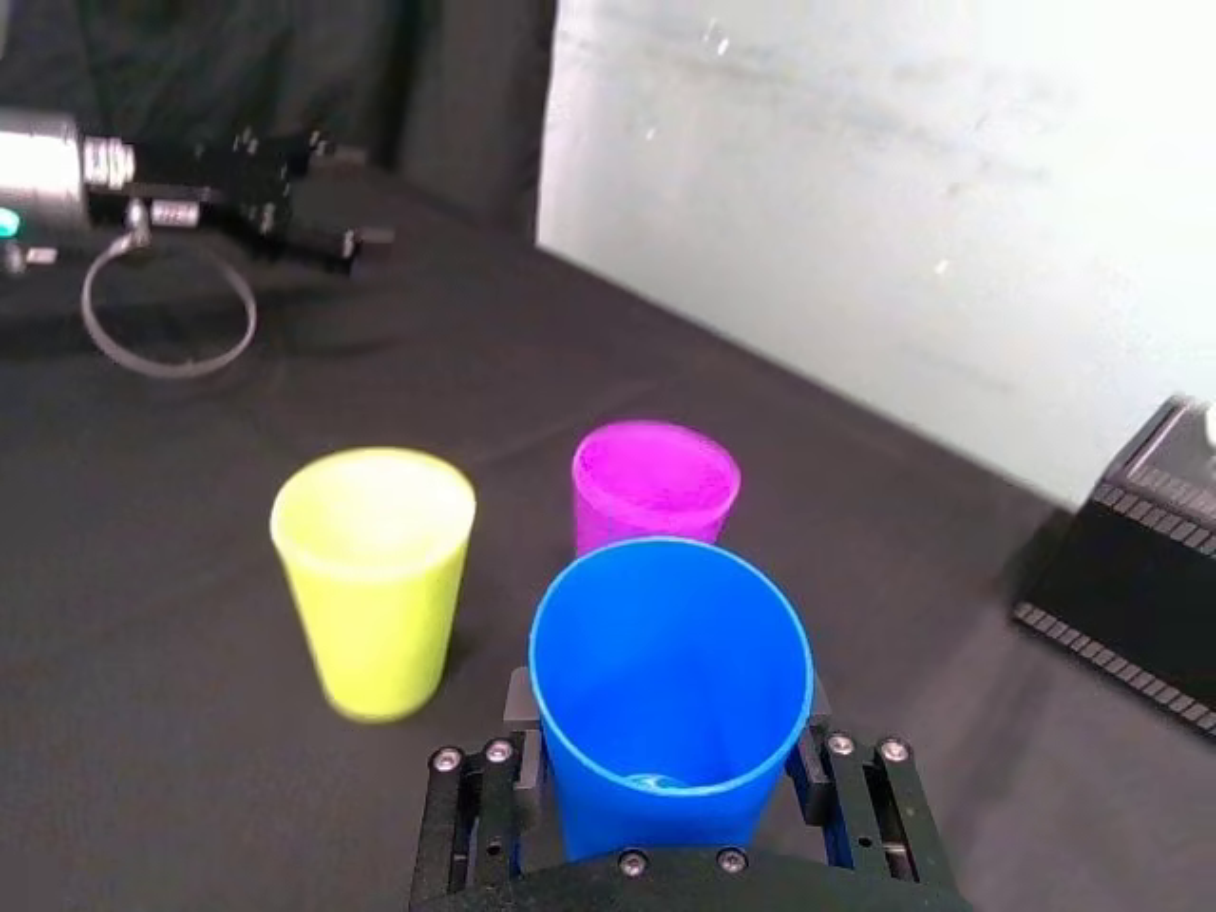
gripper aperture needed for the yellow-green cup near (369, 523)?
approximately 5.7cm
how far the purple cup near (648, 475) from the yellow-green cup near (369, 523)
approximately 11.7cm
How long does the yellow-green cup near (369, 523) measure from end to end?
approximately 9.5cm
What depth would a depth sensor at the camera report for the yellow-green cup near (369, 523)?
approximately 27.3cm
